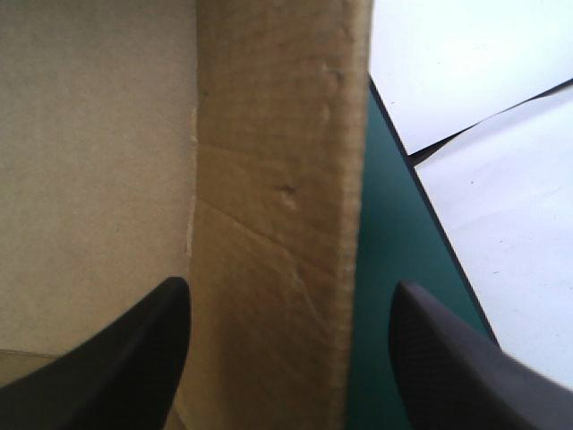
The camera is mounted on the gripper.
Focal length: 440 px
**Tell me: the spot at pixel x=169, y=391 or the spot at pixel x=546, y=270, which is nearer the camera?**
spot at pixel x=169, y=391

**Tell me: the spot at pixel x=167, y=381 or the spot at pixel x=544, y=358, which is nearer the camera?**
spot at pixel x=167, y=381

**How far does the spot at pixel x=508, y=146 lie from the point of view of this shot, in inches? Digits only.**
10.5

**From the camera, how far is the spot at pixel x=431, y=78, in inches? Digits only.**
10.4

**Check whether the distance from the camera to the spot at pixel x=539, y=71 exceeds 5 inches. True or false?**
True.

**What is the true 3D distance from the spot at pixel x=167, y=381 to the spot at pixel x=508, y=146, in inches? Digits only.**
9.4

